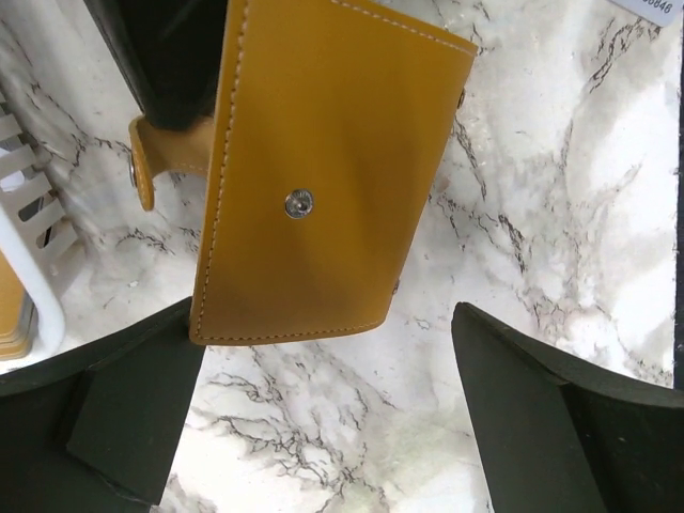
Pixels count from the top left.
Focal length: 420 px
<question>How far does the card holder near (x=340, y=91) sit from the gripper fingertips?
A) 76 mm
B) 774 mm
C) 357 mm
D) 165 mm</question>
<answer>A</answer>
<question>The white basket near (x=46, y=269) sits on which side of the fingers, left or right?
A) right
B) left</question>
<answer>B</answer>
<question>At what distance from the camera does the white basket near (x=46, y=269) appear?
A) 195 mm
B) 313 mm
C) 122 mm
D) 501 mm</question>
<answer>C</answer>
